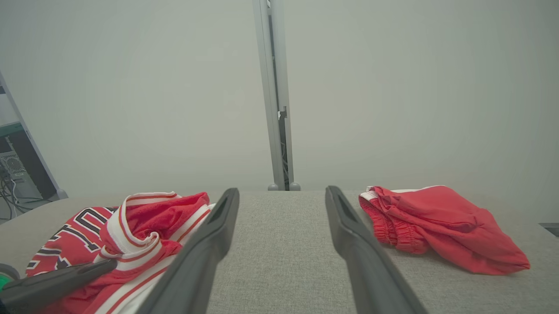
Query: Identify the one closer to the camera: the point at x=317, y=105 or the point at x=219, y=223.
Result: point at x=219, y=223
Query: Tell me which of the point at x=263, y=99 and the point at x=258, y=291 is more distant from the lens.
Result: point at x=263, y=99
Query: Is it the point at x=263, y=128 or the point at x=505, y=249 that's farther from the camera?
Result: point at x=263, y=128
Query: How far does the point at x=37, y=256 lie from the point of view of this shot (millimetres)? Just the number.
Result: 206
